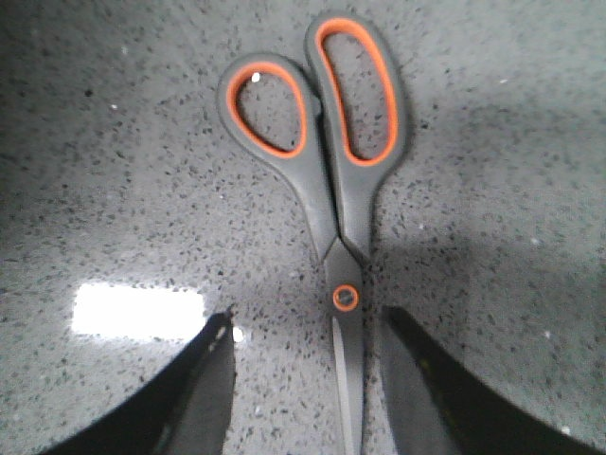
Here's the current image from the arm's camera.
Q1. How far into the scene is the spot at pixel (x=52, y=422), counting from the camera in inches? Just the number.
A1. 7.8

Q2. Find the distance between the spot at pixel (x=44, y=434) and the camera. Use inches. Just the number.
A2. 7.8

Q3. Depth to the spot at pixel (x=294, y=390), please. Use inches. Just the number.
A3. 7.8

